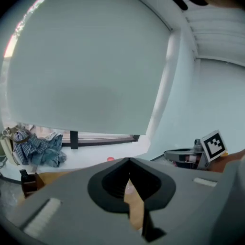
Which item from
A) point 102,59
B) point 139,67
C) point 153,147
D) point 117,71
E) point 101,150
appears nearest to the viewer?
point 102,59

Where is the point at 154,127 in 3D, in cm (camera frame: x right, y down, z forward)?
(44.0, 7.1, 94.0)

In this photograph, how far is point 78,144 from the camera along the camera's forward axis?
2.493 ft

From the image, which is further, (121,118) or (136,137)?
(136,137)

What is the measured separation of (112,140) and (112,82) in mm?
759

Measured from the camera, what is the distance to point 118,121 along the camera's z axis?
77.4 centimetres

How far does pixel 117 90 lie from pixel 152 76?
49.0 centimetres

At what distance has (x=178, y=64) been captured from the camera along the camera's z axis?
0.665m

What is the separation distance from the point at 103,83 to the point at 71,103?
0.310 metres

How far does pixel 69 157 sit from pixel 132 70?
1.063 metres

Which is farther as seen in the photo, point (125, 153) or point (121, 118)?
point (125, 153)

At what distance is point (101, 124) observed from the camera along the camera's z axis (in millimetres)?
703

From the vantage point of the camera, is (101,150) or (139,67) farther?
(101,150)

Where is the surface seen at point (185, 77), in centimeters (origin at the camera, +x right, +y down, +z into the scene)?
(105.6, -78.8, 85.6)

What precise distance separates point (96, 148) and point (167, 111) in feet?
3.446

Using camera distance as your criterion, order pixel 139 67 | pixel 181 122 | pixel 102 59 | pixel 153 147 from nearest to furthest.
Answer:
pixel 102 59
pixel 139 67
pixel 153 147
pixel 181 122

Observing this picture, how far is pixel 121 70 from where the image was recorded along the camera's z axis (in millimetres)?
590

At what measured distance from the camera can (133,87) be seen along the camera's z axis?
70.5 cm

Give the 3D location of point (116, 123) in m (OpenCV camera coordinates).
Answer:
(-0.069, 0.013, 0.772)

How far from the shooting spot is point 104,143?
943 mm

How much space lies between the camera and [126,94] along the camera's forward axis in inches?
27.69

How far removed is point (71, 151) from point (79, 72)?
744 millimetres

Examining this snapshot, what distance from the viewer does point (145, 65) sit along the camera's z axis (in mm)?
661
